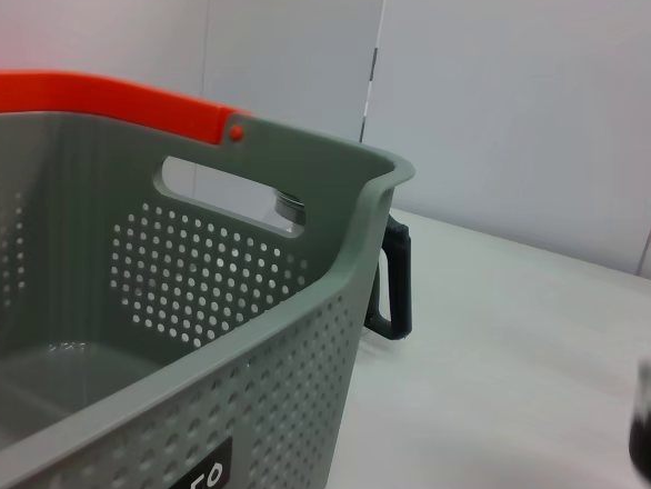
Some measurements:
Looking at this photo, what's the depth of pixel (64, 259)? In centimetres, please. About 45.0 centimetres from the camera.
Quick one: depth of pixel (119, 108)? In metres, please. It's about 0.423 metres away.
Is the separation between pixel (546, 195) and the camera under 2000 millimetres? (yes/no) yes
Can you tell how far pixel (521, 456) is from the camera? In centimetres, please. Maybe 44.4 centimetres.
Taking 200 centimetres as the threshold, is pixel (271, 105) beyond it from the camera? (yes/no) no
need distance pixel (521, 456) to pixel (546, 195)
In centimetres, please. Around 49.1 centimetres.
